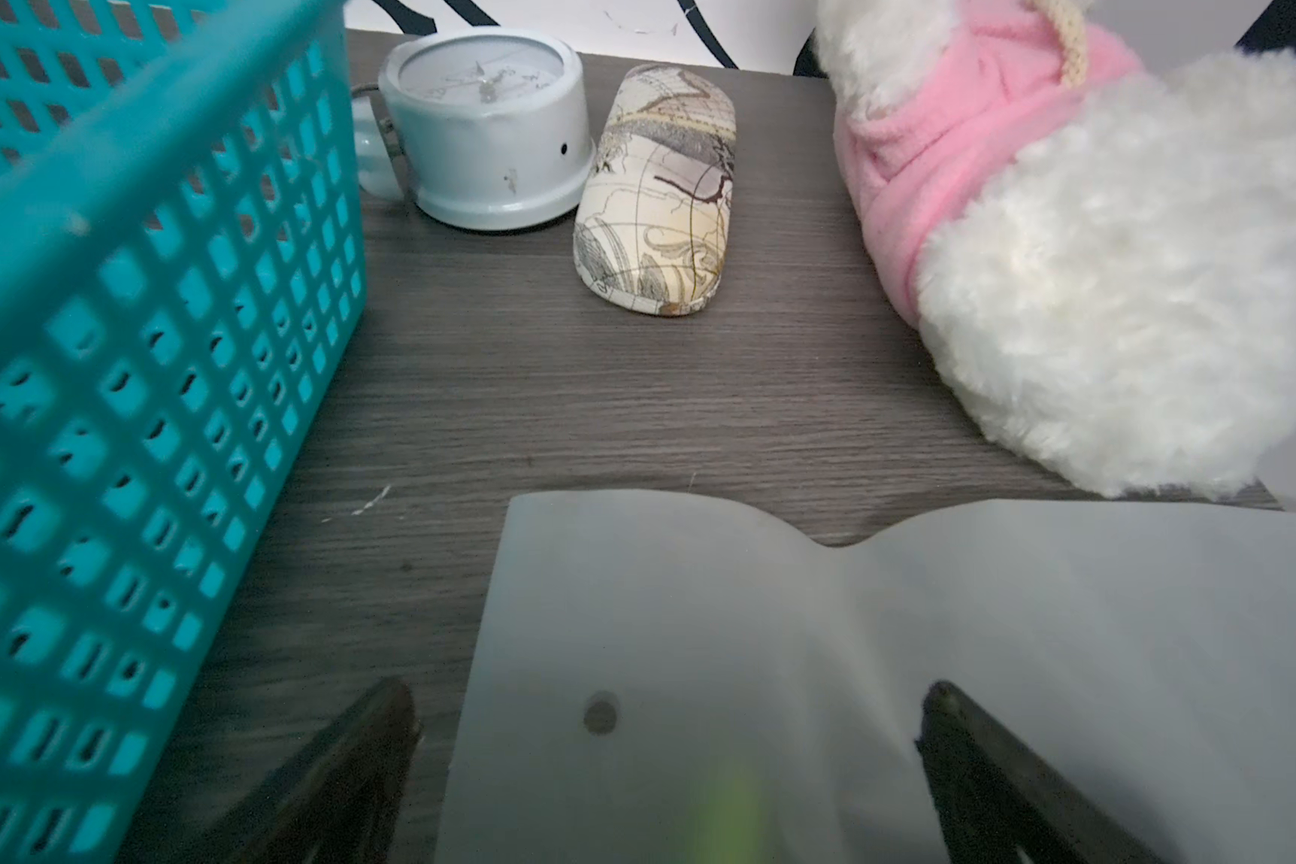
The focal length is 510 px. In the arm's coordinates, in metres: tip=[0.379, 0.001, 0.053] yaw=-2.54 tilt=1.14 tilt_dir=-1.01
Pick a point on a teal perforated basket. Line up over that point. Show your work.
Teal perforated basket: pixel (176, 235)
Going straight down, the gripper lands at: (672, 735)
Error right in the image ≈ -0.102 m
Error up in the image ≈ 0.064 m
Image right, in the arm's axes = (cos(yaw), sin(yaw)) = (cos(-2.54), sin(-2.54)) = (-0.824, -0.566)
Image up, in the arm's axes = (-sin(yaw), cos(yaw)) = (0.566, -0.824)
Move = error right · image right + error up · image up = -0.102 · (-0.824, -0.566) + 0.064 · (0.566, -0.824) = (0.120, 0.005) m
Goal = tip + move = (0.379, 0.001) + (0.120, 0.005) = (0.499, 0.006) m
Length of the move = √(0.120² + 0.005²) = 0.120 m
Lined up before moving (within 0.02 m)? 0.120 ≥ 0.02, so no
